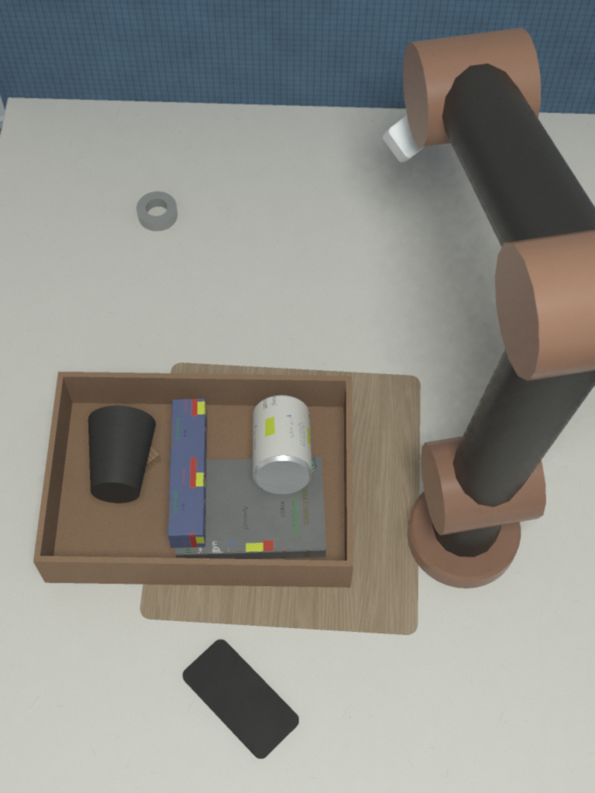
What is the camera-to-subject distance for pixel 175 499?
1410mm

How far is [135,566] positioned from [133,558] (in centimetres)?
1.3

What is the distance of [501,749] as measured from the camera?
1338 millimetres

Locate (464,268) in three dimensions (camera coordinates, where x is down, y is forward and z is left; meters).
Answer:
(-0.185, 1.663, -0.241)

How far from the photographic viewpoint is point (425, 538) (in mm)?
1424

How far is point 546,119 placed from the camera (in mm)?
1799

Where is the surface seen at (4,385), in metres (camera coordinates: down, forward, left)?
(-0.015, 1.566, 0.399)

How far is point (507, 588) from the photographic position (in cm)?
143.2

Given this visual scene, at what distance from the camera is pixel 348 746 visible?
52.70 inches

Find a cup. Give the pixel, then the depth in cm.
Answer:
(118, 451), 140.0 cm

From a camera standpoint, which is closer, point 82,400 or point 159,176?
point 82,400

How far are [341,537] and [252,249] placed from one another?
466 millimetres

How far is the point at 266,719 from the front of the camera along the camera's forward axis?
1345mm

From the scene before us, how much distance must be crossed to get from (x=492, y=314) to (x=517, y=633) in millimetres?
461

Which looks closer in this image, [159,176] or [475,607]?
[475,607]

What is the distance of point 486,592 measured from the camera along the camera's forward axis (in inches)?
56.26

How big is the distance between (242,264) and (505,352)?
731mm

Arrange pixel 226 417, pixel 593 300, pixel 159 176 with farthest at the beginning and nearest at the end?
pixel 159 176
pixel 226 417
pixel 593 300
